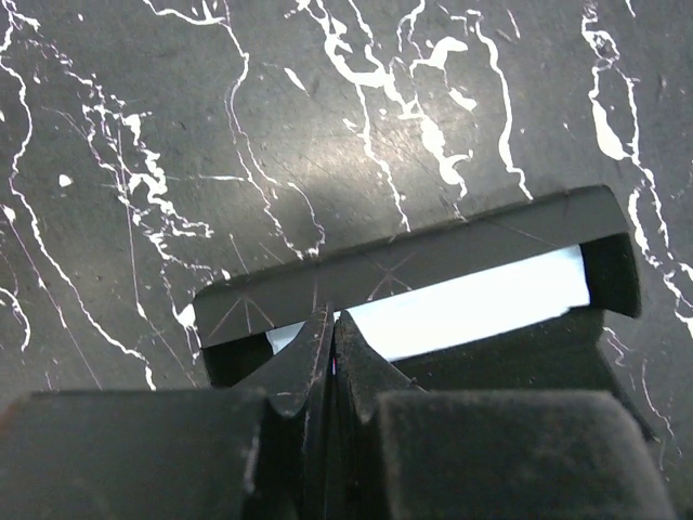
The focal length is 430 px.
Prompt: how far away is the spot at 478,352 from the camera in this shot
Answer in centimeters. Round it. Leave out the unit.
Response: 19

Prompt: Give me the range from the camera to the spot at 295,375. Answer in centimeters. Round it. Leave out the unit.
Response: 9

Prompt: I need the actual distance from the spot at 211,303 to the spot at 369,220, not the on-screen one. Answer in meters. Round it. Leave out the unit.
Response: 0.07

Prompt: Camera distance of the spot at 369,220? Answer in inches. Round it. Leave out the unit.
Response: 7

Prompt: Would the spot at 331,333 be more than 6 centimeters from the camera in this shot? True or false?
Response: true

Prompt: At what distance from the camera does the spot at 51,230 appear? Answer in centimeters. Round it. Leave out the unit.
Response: 17

